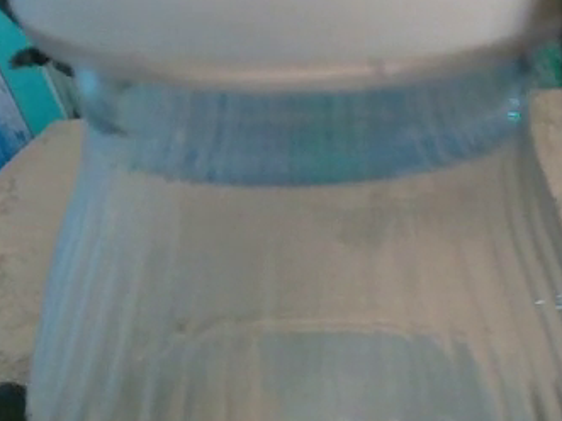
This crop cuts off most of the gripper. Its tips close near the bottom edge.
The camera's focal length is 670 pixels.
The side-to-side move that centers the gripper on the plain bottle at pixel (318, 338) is 0.003 m right.
